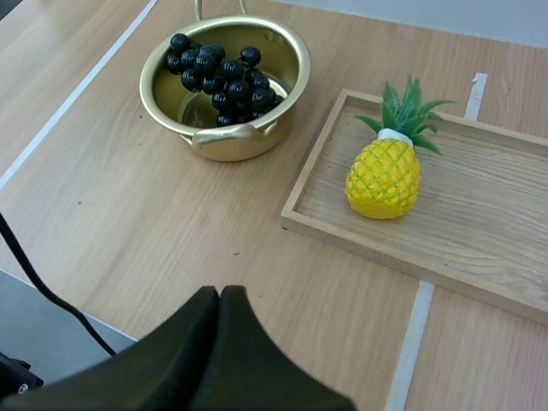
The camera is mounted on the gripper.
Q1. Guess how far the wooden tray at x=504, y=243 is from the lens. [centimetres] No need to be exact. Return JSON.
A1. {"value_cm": 33}

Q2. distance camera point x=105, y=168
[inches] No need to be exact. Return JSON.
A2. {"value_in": 17}

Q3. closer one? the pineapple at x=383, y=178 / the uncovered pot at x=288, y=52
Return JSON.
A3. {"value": "pineapple"}

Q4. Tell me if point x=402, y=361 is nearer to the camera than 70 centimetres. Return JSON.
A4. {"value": true}

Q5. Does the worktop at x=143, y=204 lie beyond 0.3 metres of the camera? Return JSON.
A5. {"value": true}

